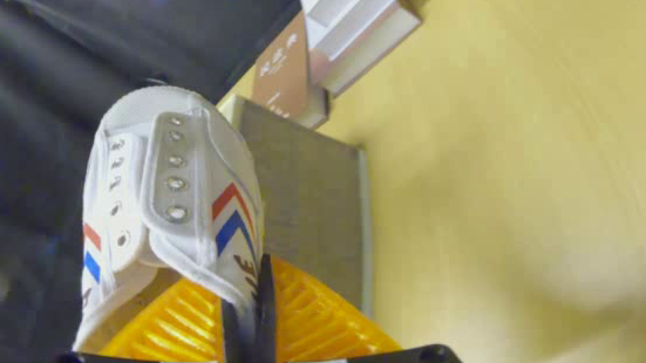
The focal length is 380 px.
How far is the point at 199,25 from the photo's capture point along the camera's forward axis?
97.4cm

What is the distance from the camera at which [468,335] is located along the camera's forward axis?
0.253 metres

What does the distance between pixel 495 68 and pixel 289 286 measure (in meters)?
0.313

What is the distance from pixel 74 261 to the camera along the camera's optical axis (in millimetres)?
790

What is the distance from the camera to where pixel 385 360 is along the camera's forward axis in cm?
8.2

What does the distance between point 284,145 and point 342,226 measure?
0.339 feet

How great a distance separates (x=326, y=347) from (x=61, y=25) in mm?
1295

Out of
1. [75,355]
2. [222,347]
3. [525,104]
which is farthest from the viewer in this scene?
[525,104]

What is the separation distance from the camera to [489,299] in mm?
256

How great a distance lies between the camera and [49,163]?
0.830 meters

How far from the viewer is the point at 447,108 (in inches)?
14.47

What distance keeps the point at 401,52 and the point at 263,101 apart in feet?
0.941

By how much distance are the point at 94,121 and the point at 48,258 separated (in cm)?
48.7

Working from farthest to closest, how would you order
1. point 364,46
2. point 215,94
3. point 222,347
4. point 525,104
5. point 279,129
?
1. point 215,94
2. point 364,46
3. point 279,129
4. point 525,104
5. point 222,347

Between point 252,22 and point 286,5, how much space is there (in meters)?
0.120

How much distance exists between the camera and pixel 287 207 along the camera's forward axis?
12.77 inches

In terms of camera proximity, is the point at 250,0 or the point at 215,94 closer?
the point at 250,0

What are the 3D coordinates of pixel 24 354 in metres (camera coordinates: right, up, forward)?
(-0.627, -0.511, 0.596)

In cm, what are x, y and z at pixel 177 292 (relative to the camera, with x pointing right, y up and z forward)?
(-4.6, -4.4, 11.8)

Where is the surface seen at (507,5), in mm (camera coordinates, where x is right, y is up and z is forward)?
(205, 196, 333)

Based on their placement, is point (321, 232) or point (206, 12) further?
point (206, 12)

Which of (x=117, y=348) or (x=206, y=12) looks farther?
(x=206, y=12)

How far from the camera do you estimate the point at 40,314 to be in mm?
673
